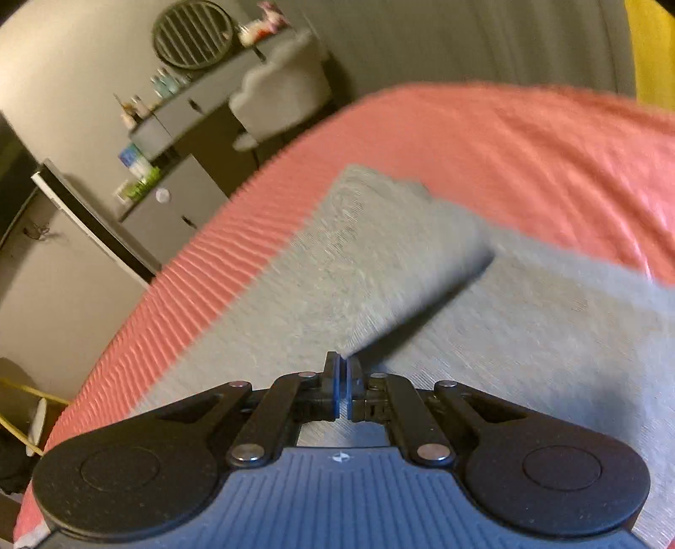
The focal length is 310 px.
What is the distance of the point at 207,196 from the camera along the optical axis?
1.180m

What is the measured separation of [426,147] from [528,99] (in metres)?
0.151

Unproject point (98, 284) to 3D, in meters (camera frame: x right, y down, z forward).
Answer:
(-1.318, -0.038, 1.334)

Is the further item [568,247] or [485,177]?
[485,177]

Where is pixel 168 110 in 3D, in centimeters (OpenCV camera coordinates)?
(-68.6, -70.7, 95.1)

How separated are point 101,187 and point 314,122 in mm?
1062

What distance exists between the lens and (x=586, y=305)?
12.2 cm

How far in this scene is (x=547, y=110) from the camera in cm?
23.0

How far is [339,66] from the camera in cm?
116.4

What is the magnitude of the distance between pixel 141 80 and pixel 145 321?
144.1cm

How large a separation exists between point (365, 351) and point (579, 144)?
23.5 cm

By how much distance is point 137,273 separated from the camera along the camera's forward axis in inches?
48.60

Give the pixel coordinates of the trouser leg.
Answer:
(380, 262)

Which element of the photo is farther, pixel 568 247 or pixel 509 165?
pixel 509 165

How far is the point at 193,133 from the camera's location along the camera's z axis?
42.16 inches

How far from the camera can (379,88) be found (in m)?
1.130

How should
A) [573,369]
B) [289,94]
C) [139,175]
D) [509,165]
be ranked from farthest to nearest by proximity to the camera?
[139,175], [289,94], [509,165], [573,369]

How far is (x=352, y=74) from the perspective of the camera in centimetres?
116.4
